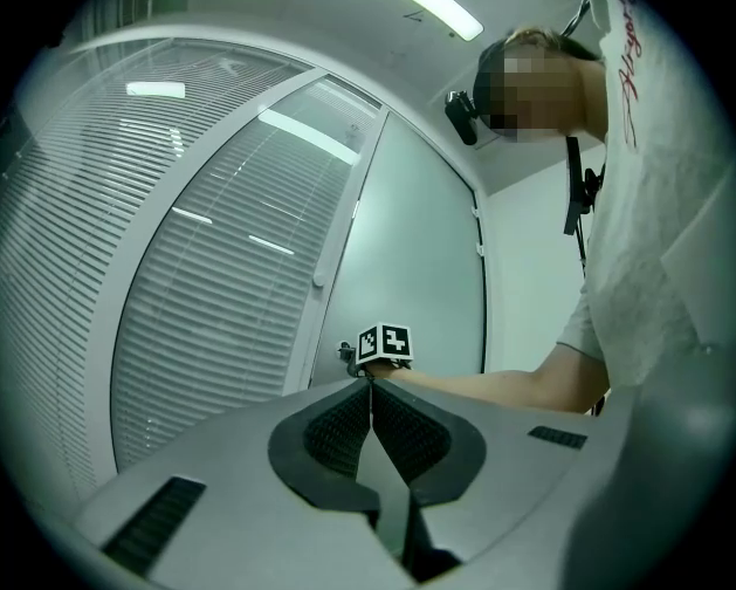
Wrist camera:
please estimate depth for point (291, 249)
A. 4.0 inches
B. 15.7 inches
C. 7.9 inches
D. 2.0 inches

B

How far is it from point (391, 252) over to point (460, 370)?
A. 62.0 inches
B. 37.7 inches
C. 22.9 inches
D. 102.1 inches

C

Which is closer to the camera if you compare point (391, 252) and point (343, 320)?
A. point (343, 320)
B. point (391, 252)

A

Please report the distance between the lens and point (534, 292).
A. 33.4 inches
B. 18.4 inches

A

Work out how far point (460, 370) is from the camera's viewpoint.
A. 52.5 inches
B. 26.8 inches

B

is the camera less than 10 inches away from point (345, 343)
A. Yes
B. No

B

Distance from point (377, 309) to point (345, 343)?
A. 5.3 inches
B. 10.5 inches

A

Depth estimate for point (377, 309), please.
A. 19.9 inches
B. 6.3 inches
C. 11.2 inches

A

